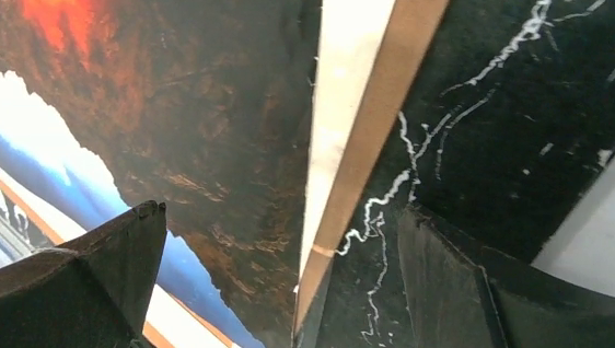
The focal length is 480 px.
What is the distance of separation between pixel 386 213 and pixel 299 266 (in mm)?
54

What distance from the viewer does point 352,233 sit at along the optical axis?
17.0 centimetres

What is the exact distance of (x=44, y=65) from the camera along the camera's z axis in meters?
0.250

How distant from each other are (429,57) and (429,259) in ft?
0.171

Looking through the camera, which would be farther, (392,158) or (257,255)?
(257,255)

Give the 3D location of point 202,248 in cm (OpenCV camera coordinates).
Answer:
(-5.2, 3.7, 23.5)

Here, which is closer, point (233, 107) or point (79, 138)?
point (233, 107)

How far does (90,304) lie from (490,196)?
0.104 m

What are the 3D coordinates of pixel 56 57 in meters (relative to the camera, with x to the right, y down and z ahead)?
(-0.128, -0.059, 0.237)

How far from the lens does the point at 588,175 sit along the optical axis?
0.115 metres

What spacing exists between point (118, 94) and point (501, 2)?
6.78 inches

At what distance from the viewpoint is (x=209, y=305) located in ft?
0.846

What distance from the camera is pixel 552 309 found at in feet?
0.208

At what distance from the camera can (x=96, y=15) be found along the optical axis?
0.657ft

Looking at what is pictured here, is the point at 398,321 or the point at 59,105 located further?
the point at 59,105

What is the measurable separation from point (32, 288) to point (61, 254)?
0.062ft

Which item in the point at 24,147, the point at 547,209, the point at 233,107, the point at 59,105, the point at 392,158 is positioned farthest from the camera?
the point at 24,147

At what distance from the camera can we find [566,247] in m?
0.126

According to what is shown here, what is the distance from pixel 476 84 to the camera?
0.396 ft

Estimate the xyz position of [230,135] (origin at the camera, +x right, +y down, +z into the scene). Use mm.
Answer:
(-30, -15, 183)

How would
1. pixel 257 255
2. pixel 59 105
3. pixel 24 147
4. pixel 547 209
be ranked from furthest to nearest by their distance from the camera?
pixel 24 147
pixel 59 105
pixel 257 255
pixel 547 209

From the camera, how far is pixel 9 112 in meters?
0.311

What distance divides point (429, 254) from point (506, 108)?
0.136 feet
